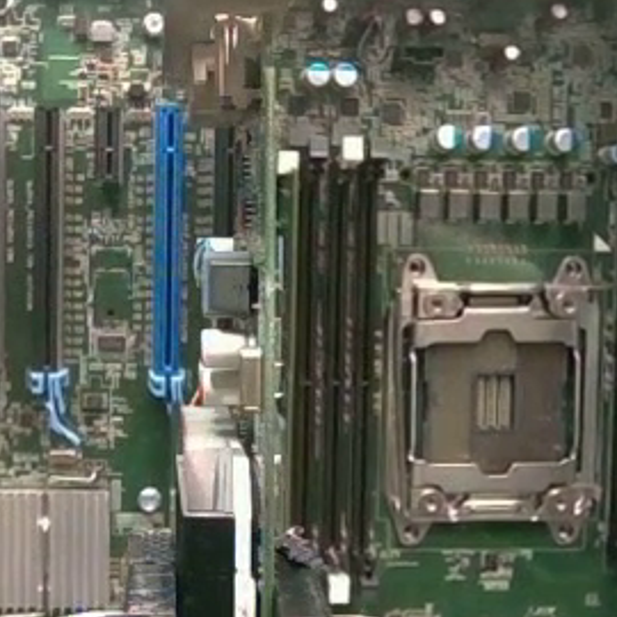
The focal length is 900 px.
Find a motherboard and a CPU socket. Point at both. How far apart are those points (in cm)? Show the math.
Motherboard: pixel (465, 202), depth ≈ 31.1 cm
CPU socket: pixel (490, 362), depth ≈ 31.5 cm
Difference across the image ≈ 5.7 cm
Depth difference = 31.5 - 31.1 = 0.4 cm
Total distance = √(difference across the image² + depth difference²) = √(5.7² + 0.4²) = 5.7 cm
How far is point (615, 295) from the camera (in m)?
0.318
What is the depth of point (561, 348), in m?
0.317
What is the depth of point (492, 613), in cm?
32.2
